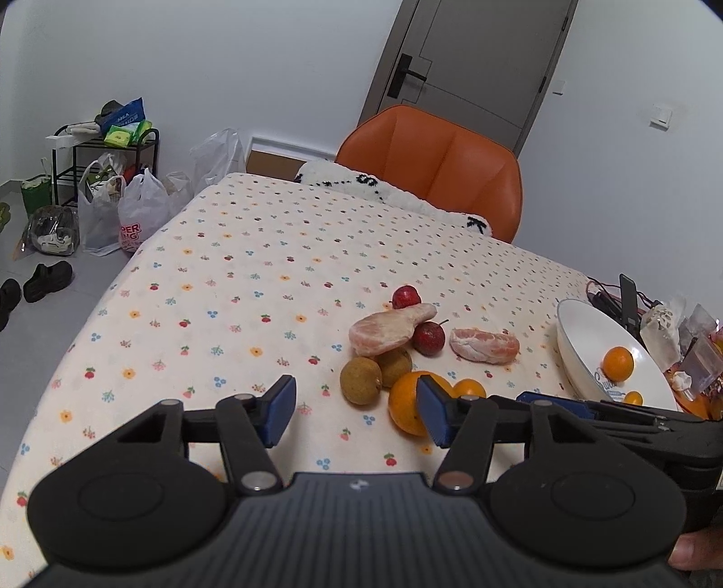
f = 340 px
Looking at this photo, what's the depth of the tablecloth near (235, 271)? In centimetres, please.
I'd estimate 25.9 centimetres.
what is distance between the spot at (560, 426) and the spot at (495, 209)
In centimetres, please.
My estimate is 75.0 centimetres.
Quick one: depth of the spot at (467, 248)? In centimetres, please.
Looks like 46.2 centimetres.
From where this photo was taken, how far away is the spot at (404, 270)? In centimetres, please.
The spot at (404, 270) sits about 34.6 centimetres away.
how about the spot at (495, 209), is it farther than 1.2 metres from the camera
nope
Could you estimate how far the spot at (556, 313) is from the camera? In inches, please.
The camera is 15.2 inches from the spot at (556, 313).
